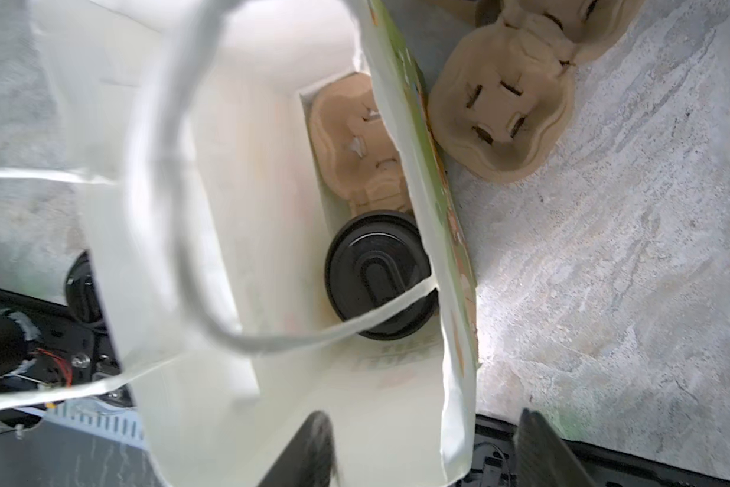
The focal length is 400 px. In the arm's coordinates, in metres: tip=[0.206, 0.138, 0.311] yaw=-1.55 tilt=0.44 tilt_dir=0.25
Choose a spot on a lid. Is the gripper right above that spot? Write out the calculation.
Lid: at (377, 263)
Spot straight below the gripper: (451, 252)
Offset right in the image: about -0.052 m
Offset up in the image: about 0.006 m (measured in the arm's xy plane; from this camera angle, the point appears below the landing spot)
Image right, in the arm's axes = (cos(yaw), sin(yaw)) = (cos(-1.55), sin(-1.55)) = (0.021, -1.000)
Image up, in the arm's axes = (-sin(yaw), cos(yaw)) = (1.000, 0.021)
Move = offset right * image right + offset up * image up = -0.052 * (0.021, -1.000) + 0.006 * (1.000, 0.021) = (0.005, 0.052) m
Target = tip + move = (0.206, 0.138) + (0.005, 0.052) = (0.211, 0.190) m
Distance to move = sqrt(0.005^2 + 0.052^2) = 0.052 m
Lined up (within 0.02 m)? 0.052 >= 0.02, so no
